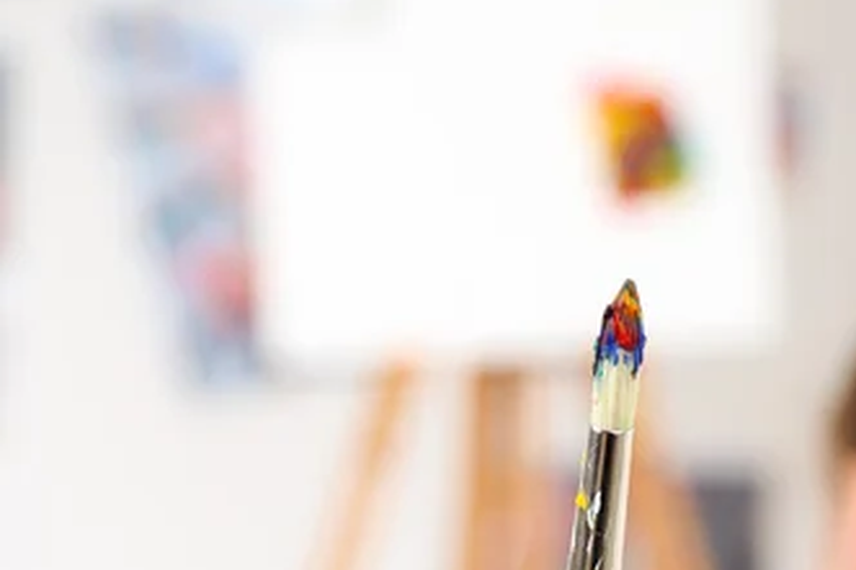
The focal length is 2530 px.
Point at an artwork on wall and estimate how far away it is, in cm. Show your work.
Location: (189, 179)
Opposite edges: (158, 14), (230, 385)
Size in pixels = √((230 − 158)² + (385 − 14)²) = 378 px
Real size ≈ 37.2 cm
Depth = focal length × real size ÷ size in pixels = 2530 × 37.2 ÷ 378 = 249.0 cm
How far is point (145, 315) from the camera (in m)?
2.491
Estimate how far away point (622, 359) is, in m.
0.832
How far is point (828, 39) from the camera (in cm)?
261.0
